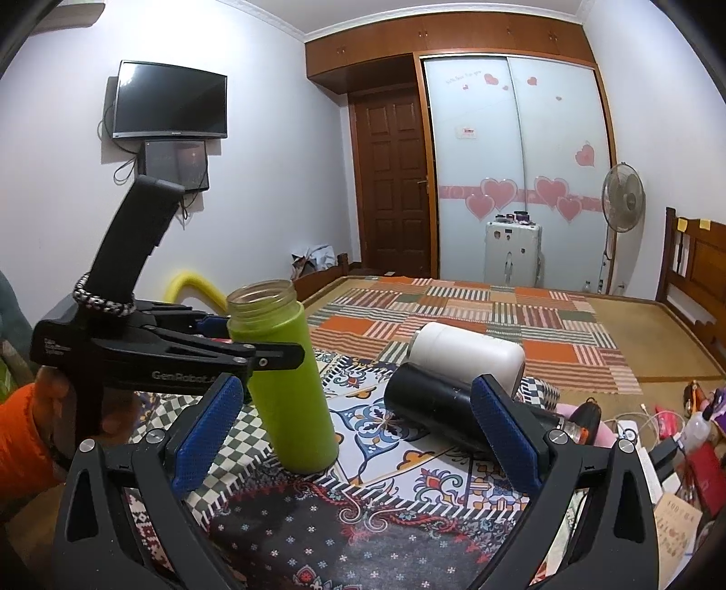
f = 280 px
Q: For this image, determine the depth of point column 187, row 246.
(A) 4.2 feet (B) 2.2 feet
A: (A)
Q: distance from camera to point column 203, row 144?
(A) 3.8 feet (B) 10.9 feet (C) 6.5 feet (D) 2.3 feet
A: (A)
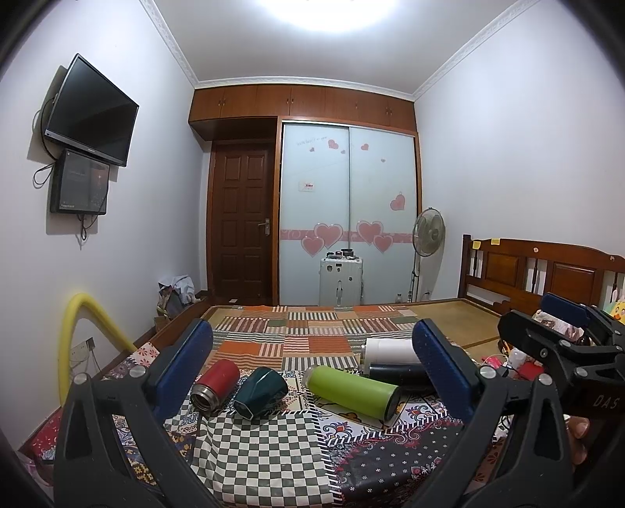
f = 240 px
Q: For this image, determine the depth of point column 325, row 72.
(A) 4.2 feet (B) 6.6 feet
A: (B)
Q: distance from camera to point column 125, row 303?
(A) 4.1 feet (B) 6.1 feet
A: (A)
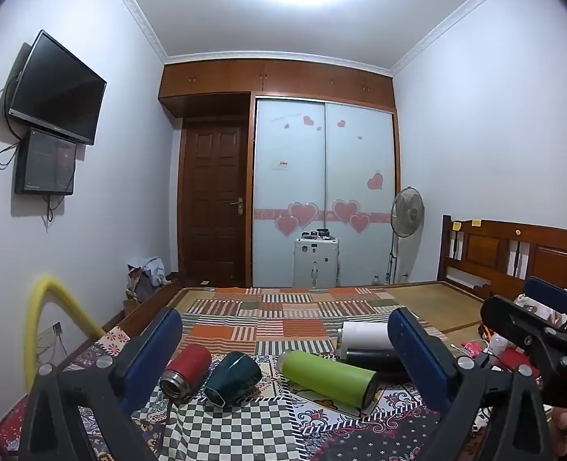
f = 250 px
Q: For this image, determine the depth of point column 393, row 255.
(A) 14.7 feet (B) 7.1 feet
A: (B)
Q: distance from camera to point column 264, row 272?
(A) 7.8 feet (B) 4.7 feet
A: (A)
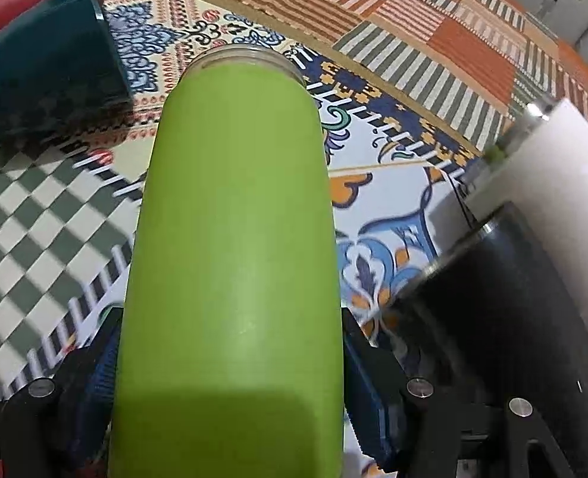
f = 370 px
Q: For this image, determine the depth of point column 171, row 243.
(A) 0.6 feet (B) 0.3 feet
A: (B)
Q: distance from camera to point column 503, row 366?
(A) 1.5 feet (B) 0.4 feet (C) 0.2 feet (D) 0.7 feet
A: (B)
